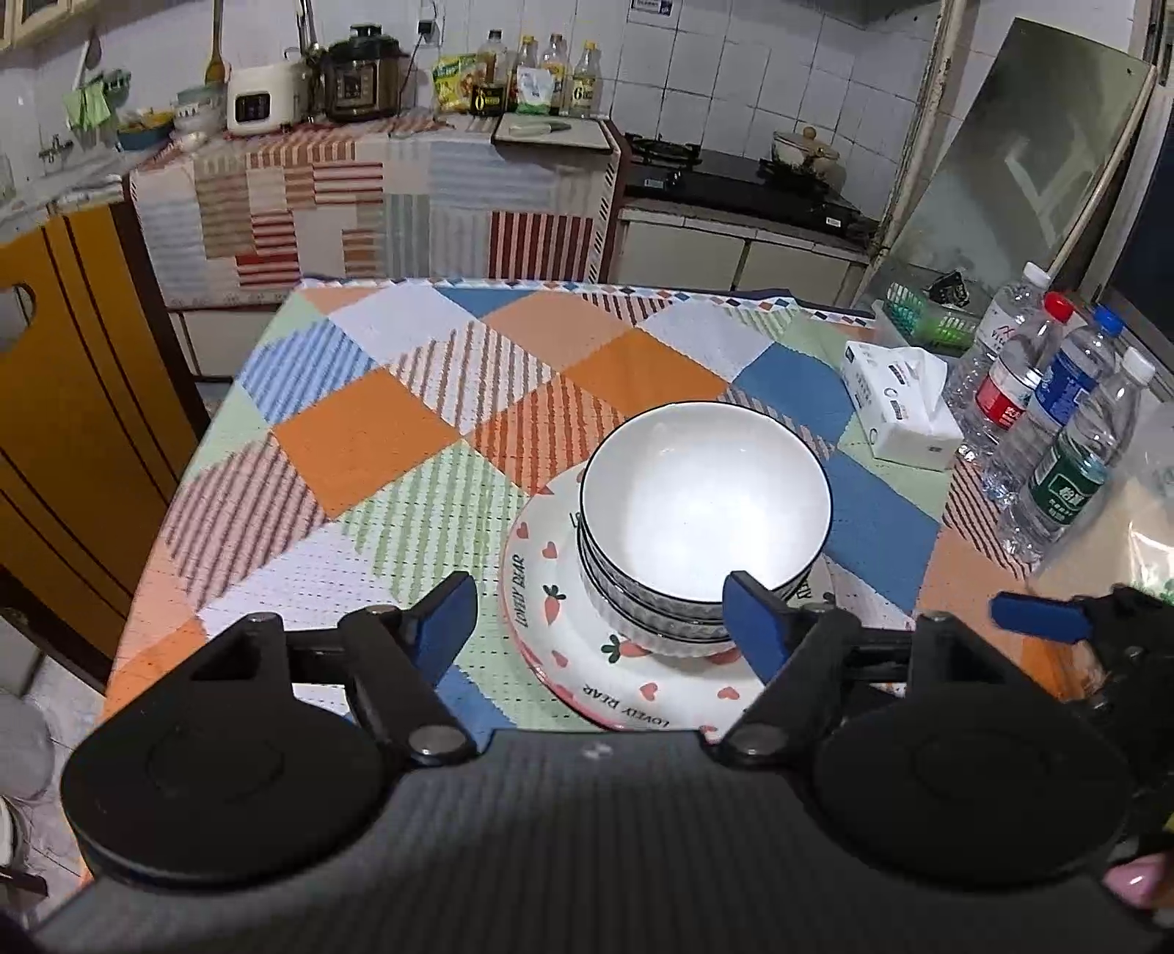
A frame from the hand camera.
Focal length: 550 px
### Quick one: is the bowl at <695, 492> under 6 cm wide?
no

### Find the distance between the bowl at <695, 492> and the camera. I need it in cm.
28.4 cm

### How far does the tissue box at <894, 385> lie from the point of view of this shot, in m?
0.470 m

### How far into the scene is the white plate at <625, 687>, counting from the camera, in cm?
27.4 cm

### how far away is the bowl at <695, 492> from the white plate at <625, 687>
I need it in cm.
11.2 cm

